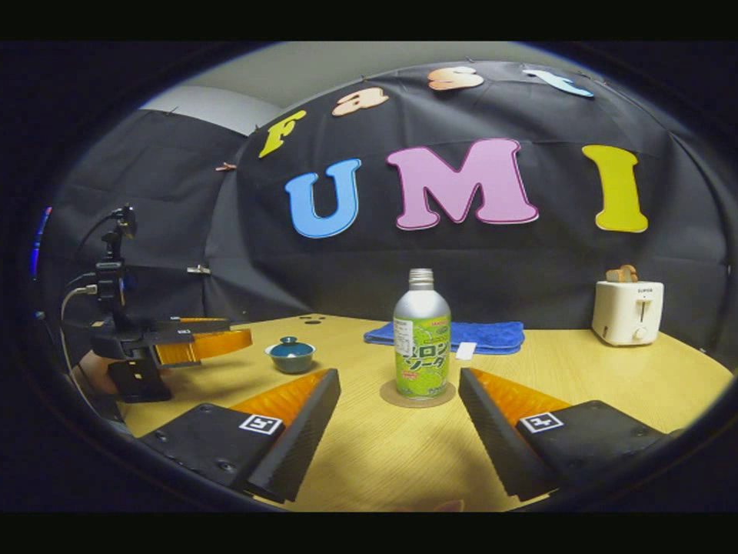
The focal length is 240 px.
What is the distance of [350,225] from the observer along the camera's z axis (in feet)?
2.185

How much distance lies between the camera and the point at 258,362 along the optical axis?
379mm

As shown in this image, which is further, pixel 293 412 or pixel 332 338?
pixel 332 338

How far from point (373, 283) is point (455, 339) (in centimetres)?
32.0

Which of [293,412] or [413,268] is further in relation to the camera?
[413,268]

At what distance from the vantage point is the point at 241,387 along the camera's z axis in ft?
0.876

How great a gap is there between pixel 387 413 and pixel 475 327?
36.5cm

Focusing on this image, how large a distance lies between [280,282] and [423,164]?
2.217 ft

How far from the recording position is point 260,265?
0.845 meters

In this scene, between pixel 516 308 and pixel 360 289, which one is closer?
pixel 516 308

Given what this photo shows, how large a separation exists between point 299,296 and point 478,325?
0.635 metres

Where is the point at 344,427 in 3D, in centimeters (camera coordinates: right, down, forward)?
(-3.2, 17.3, 18.9)

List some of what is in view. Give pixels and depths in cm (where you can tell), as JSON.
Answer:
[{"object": "folded blue towel", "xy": [477, 336], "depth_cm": 41.6}, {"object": "water bottle", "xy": [422, 346]}, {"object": "white toaster", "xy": [627, 312]}, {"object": "round coaster", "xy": [417, 398], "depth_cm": 23.5}]

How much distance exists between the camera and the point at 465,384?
11.8cm

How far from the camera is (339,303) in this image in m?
0.753

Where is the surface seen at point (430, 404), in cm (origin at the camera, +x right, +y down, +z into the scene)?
(6.7, 16.6, 22.3)

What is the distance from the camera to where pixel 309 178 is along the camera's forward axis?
0.695 m

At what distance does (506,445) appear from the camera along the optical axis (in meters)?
0.051
